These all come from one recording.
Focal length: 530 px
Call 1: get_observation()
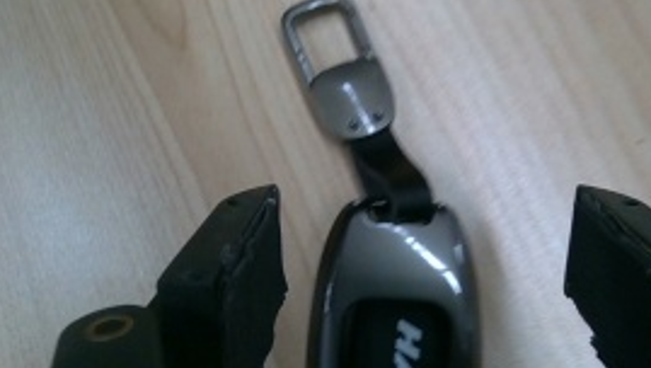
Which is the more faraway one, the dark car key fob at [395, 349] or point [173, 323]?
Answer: the dark car key fob at [395, 349]
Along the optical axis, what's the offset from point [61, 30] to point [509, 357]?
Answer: about -2.8 cm
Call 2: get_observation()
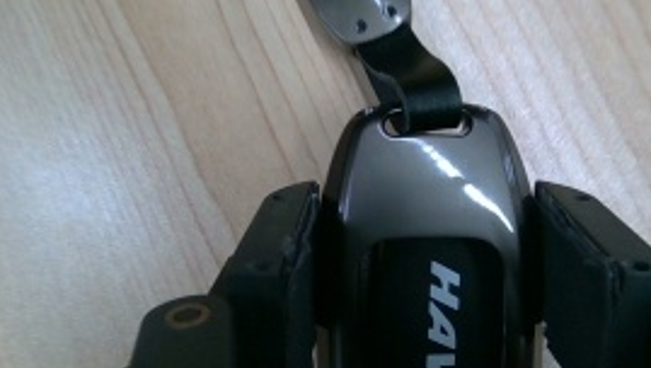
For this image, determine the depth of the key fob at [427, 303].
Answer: about 8.2 cm
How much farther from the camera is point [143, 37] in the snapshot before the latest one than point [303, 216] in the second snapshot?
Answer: 7.2 cm
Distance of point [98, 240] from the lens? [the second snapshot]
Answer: about 12.5 cm
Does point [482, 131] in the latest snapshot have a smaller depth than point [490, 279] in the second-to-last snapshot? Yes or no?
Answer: yes
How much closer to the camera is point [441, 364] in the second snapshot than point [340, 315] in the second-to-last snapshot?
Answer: 4.1 cm
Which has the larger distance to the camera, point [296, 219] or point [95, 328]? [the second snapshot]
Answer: point [95, 328]
